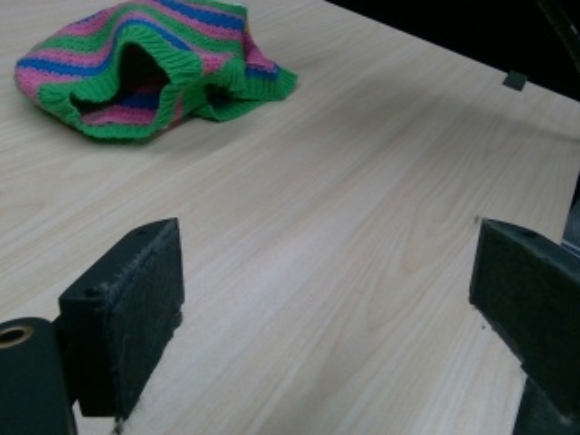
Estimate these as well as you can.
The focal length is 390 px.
**Question:** what depth is pixel x=77, y=98 at
I need it in cm. Roughly is fine.
**Answer:** 24

**Question:** What depth does the camera see pixel x=256, y=102 at, in cm? Roughly is fine.
**Answer:** 31

**Question:** Along the camera's optical axis, how much farther is pixel x=356, y=80 than pixel x=243, y=20, in cm? Roughly is fine.
**Answer:** 8

**Question:** Estimate the real-world distance between pixel x=272, y=142 and pixel x=77, y=98. I need it in cm. Roughly is fine.
**Answer:** 12

